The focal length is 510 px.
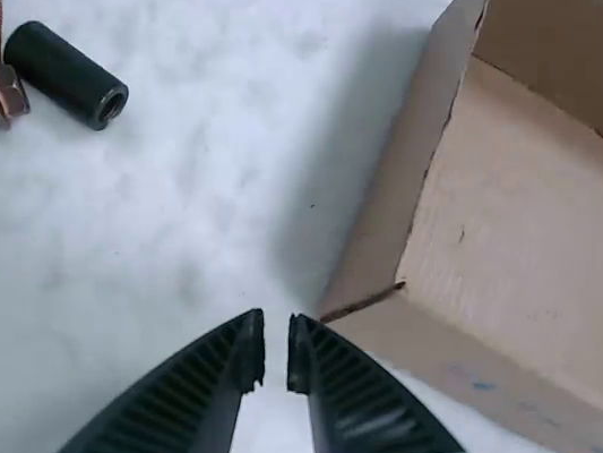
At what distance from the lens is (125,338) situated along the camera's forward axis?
14.4 centimetres

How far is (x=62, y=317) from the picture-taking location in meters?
0.14

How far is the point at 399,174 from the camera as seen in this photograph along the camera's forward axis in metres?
0.16

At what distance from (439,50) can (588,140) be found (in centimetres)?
9.0

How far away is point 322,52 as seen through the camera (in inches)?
7.64

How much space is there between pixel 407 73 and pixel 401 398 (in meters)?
0.14

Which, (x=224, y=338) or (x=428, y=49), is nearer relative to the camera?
(x=224, y=338)

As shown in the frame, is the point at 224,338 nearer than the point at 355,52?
Yes

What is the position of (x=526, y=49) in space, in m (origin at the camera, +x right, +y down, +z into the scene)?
(0.094, -0.074, 0.218)

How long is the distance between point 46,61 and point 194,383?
10.9cm

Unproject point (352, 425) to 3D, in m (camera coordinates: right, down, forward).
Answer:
(0.009, 0.035, 0.088)

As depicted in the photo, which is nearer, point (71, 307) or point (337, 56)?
point (71, 307)

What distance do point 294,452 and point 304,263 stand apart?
0.06 meters

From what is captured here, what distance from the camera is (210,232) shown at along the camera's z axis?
0.16m

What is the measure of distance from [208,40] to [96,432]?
0.14 meters

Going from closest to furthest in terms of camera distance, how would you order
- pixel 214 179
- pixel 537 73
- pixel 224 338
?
pixel 224 338, pixel 214 179, pixel 537 73

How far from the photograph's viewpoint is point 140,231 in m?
0.15

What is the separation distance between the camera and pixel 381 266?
13.6cm

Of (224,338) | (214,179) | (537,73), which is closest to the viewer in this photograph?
(224,338)

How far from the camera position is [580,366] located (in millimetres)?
191

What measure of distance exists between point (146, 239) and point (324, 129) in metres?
0.07

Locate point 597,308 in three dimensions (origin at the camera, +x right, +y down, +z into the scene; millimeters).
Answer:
(116, 32, 202)

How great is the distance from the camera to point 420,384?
0.17 m
